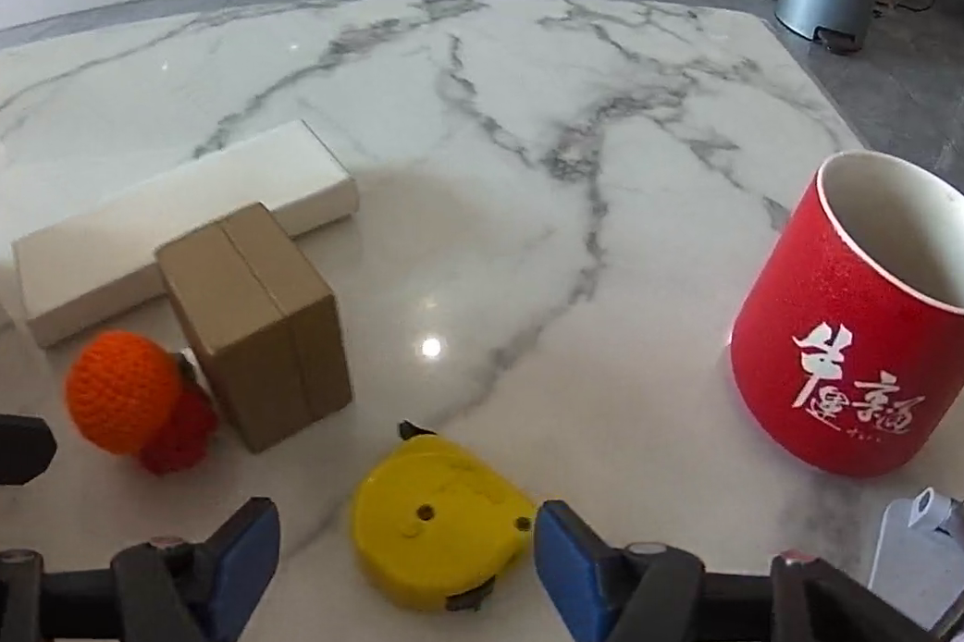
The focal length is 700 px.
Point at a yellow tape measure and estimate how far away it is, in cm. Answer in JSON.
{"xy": [436, 528], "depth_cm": 20.6}
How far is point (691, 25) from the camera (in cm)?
46.7
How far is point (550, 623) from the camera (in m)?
0.20
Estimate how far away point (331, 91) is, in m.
0.41
